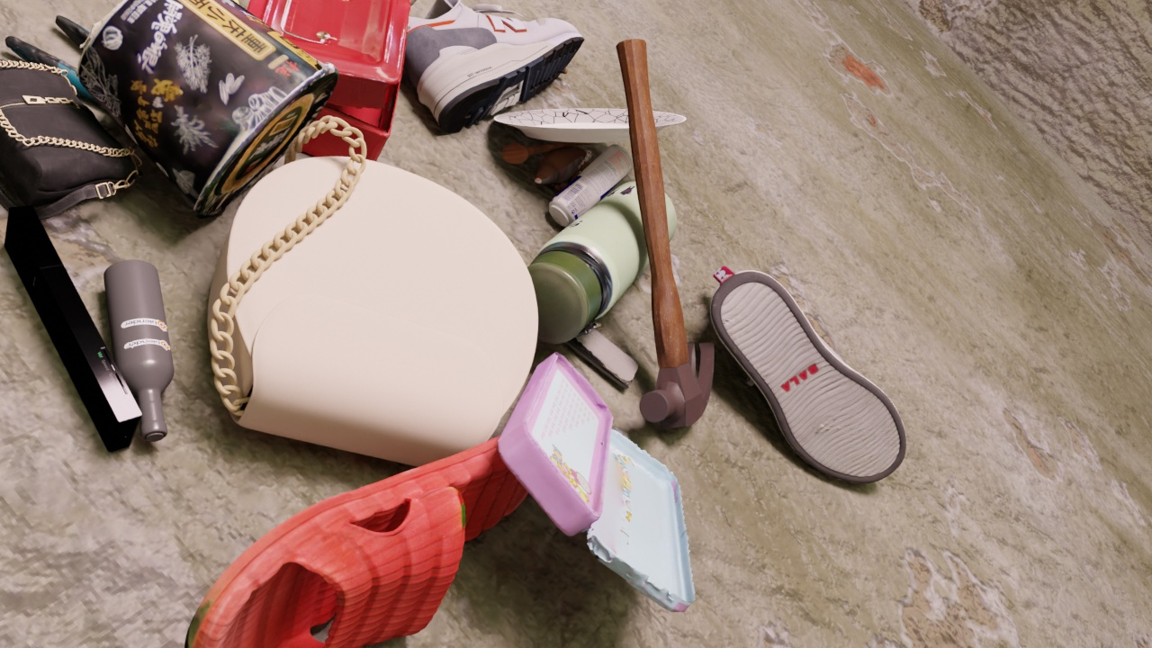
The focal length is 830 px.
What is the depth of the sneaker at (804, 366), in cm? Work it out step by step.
Opposite edges: (717, 288), (892, 473)
Physical size parallel to the image plane ≈ 24.9 cm
Size in pixels = √((892 - 717)² + (473 - 288)²) = 255 px
Depth = focal length · physical size / size in pixels = 830 · 24.9 / 255 = 81.0 cm
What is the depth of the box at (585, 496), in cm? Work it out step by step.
Opposite edges: (516, 403), (695, 596)
Physical size parallel to the image plane ≈ 17.9 cm
Size in pixels = √((695 - 516)² + (596 - 403)²) = 263 px
Depth = focal length · physical size / size in pixels = 830 · 17.9 / 263 = 56.5 cm
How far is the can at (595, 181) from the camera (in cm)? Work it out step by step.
Opposite edges: (553, 221), (627, 151)
Physical size parallel to the image plane ≈ 9.9 cm
Size in pixels = √((627 - 553)² + (221 - 151)²) = 102 px
Depth = focal length · physical size / size in pixels = 830 · 9.9 / 102 = 80.6 cm
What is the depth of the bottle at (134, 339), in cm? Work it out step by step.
Opposite edges: (127, 260), (156, 441)
Physical size parallel to the image plane ≈ 10.7 cm
Size in pixels = √((156 - 127)² + (441 - 260)²) = 183 px
Depth = focal length · physical size / size in pixels = 830 · 10.7 / 183 = 48.5 cm
